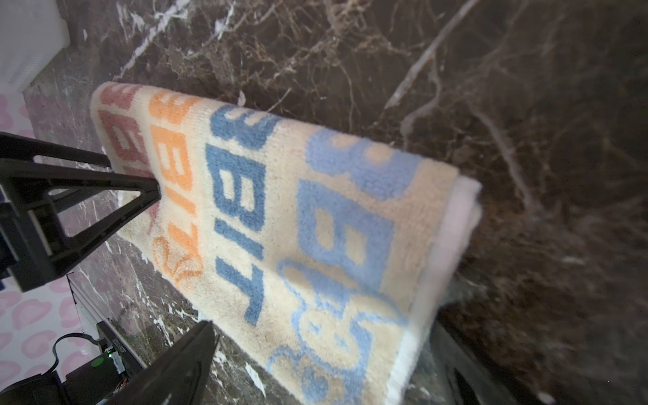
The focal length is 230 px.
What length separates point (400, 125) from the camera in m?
0.09

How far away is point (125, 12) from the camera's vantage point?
0.17 metres

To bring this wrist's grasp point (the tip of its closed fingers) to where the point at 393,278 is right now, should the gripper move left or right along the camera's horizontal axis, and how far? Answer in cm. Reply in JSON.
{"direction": "right", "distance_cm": 2.8}

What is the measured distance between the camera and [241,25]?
0.388 feet

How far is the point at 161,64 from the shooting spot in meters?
0.16

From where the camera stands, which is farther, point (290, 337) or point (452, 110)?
point (290, 337)

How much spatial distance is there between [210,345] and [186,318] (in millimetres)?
180

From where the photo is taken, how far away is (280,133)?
0.10 meters

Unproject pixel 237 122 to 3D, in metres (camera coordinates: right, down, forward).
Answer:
(-0.041, -0.037, 0.110)

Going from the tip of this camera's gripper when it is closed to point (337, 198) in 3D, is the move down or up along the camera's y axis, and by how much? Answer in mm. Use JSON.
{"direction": "up", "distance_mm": 52}

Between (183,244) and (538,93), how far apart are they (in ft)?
0.69

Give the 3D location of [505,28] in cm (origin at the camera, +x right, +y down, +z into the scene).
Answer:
(5.4, -4.8, 6.7)

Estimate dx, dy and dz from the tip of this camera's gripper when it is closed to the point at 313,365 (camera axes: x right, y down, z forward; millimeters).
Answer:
(-4, 31, 27)

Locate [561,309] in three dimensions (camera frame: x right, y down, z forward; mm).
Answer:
(78, 32, 74)

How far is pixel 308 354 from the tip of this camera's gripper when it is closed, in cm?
4.0

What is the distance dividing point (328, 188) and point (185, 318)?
0.771 ft

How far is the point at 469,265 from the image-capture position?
0.279 ft

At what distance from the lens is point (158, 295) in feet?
0.86

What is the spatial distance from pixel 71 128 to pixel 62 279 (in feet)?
1.54

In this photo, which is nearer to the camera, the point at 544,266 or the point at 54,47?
the point at 544,266

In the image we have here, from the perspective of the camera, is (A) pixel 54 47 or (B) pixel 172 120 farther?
(A) pixel 54 47

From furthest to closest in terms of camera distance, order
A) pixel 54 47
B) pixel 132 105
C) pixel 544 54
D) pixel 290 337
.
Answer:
pixel 54 47 → pixel 132 105 → pixel 290 337 → pixel 544 54

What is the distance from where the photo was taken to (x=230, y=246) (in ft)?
0.46

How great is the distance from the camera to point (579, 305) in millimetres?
71

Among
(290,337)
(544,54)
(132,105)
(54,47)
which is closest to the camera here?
(544,54)

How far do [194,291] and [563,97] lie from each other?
0.22 m

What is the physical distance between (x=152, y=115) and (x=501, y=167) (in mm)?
187
